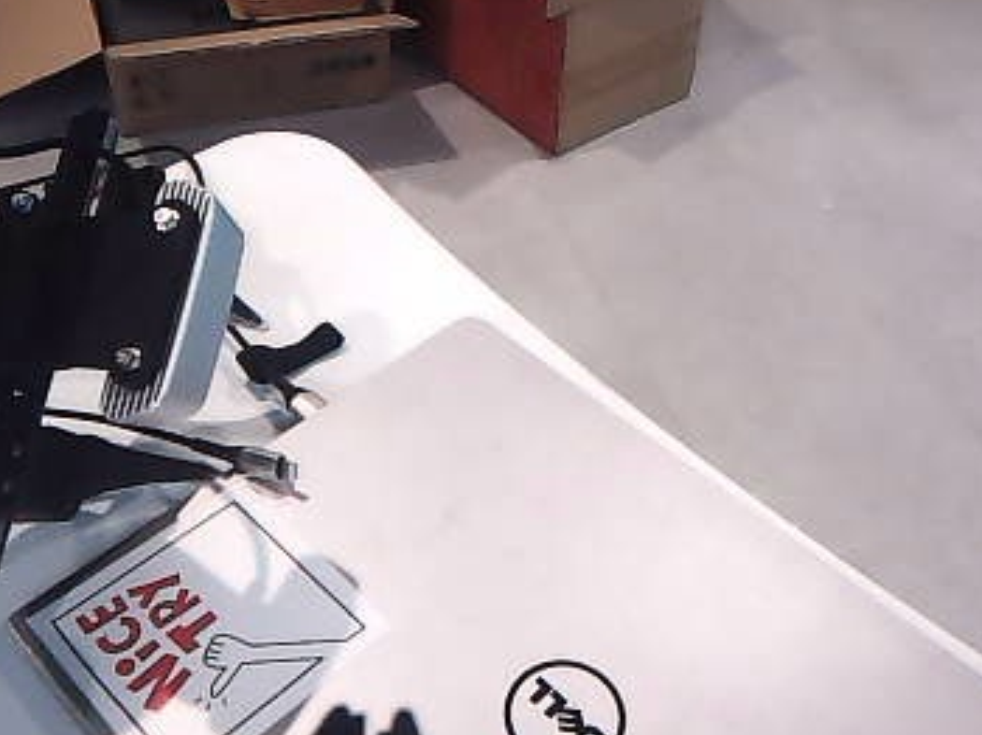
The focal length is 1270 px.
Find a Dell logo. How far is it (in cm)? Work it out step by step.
Location: (565, 708)
Opposite edges: (506, 716), (624, 716)
Apparent size = 624 − 506 = 118 px
Real size ≈ 3.9 cm
Distance = focal length × real size ÷ apparent size = 1270 × 3.9 ÷ 118 = 42.0 cm
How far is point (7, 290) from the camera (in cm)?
42.1
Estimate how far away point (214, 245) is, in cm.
38.9
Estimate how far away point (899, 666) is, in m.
0.438
